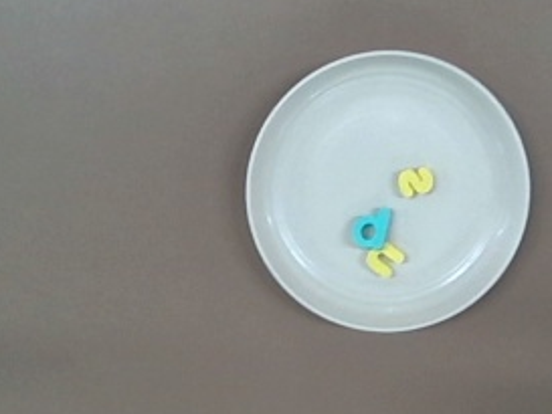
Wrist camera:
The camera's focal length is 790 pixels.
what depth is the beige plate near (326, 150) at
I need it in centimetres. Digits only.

56.1

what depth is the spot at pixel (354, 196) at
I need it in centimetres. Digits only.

56.5

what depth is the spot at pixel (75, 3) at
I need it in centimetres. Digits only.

57.3

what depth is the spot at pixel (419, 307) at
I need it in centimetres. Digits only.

56.3

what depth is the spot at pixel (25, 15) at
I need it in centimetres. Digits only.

57.9

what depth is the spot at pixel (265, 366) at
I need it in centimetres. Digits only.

59.7

